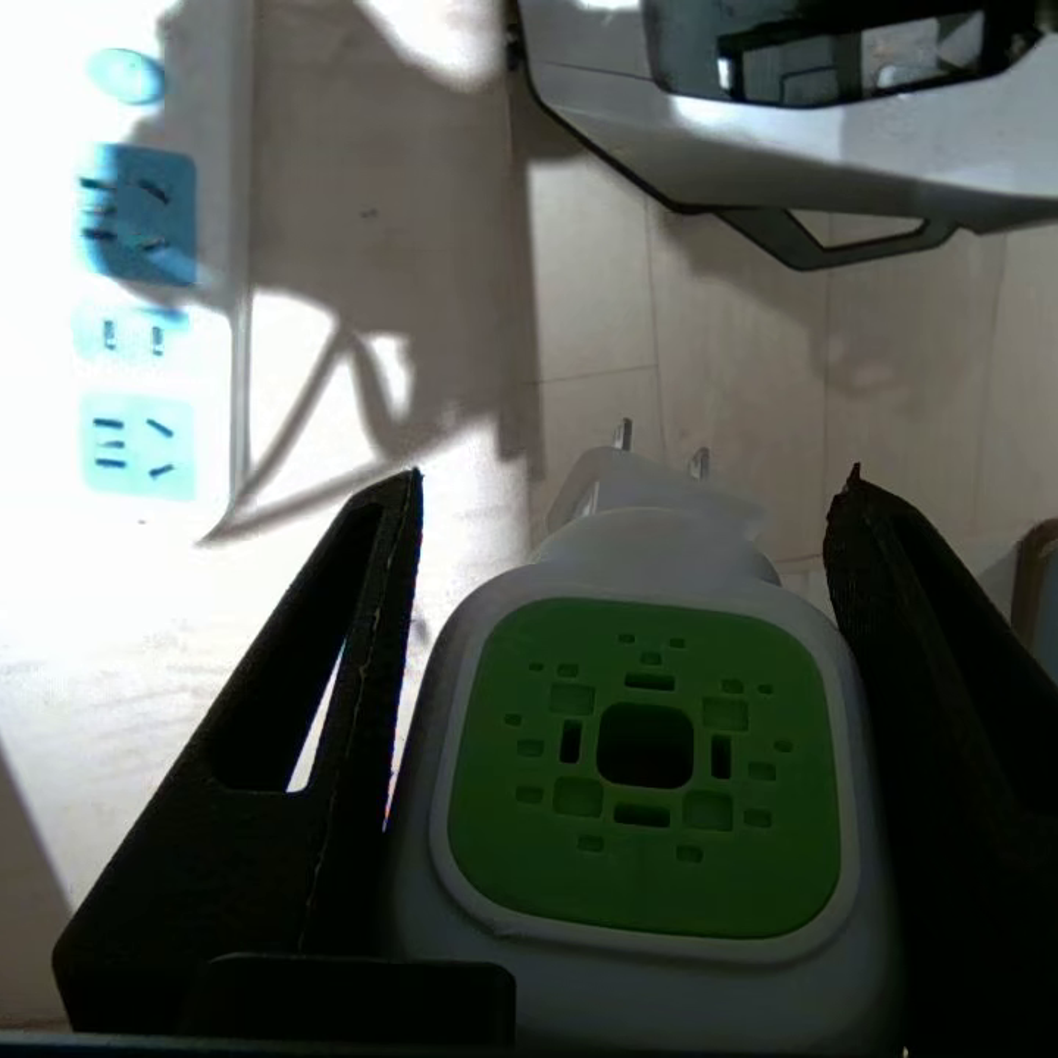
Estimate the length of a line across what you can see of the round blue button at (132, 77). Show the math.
Actual size ~ 2.0 cm
Edges: (89, 63), (163, 88)
Size in pixels = sqrt((163 - 89)**2 + (88 - 63)**2) = 78 px
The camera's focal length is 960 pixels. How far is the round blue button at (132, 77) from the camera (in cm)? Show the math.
Distance from the camera = focal length * actual size / size in pixels = 960 * 2.0 / 78 = 24.6 cm
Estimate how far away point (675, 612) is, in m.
0.095
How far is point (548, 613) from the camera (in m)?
0.095
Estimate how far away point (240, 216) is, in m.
0.260
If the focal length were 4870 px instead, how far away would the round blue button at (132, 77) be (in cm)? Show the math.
Distance from the camera = focal length * actual size / size in pixels = 4870 * 2.0 / 78 = 124.9 cm
